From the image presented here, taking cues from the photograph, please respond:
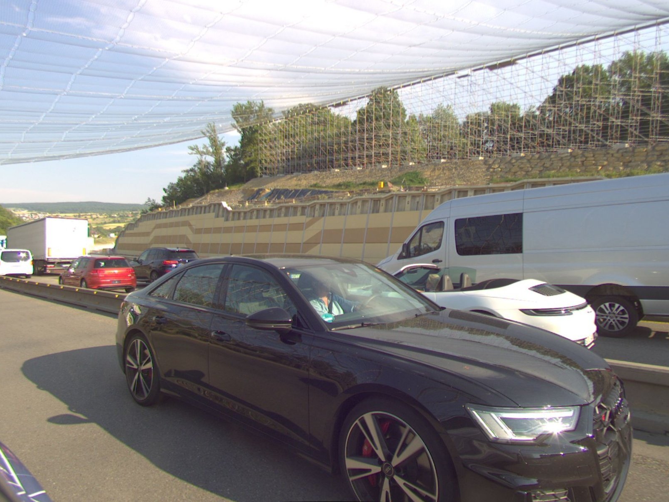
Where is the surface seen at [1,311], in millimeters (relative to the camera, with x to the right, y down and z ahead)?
(-9009, 1574, 11287)

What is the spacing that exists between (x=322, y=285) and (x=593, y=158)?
71.7 m

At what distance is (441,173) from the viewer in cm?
7877

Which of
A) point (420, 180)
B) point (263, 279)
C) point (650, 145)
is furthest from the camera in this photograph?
point (420, 180)

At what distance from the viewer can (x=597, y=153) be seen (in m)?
63.0

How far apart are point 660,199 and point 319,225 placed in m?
69.9

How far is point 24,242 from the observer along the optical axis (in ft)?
110

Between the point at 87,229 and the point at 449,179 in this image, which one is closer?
the point at 87,229

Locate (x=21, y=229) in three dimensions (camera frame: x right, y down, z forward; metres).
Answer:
(-25.80, -1.71, 34.37)

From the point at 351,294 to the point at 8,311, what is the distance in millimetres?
11288

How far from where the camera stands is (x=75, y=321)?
931 cm

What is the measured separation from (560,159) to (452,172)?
17615 millimetres

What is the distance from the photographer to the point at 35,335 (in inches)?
299

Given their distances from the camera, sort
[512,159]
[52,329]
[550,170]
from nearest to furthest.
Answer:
[52,329]
[550,170]
[512,159]

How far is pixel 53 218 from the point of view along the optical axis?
29208mm

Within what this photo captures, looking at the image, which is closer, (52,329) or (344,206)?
(52,329)

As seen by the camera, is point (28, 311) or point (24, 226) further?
point (24, 226)

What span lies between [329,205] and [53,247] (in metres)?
50.8

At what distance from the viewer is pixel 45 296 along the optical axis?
47.2 feet

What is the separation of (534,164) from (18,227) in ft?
228

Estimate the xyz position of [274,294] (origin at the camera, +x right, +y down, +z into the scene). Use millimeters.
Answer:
(-701, 492, 4852)

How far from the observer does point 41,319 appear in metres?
9.73

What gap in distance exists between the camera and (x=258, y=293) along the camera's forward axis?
4774 millimetres
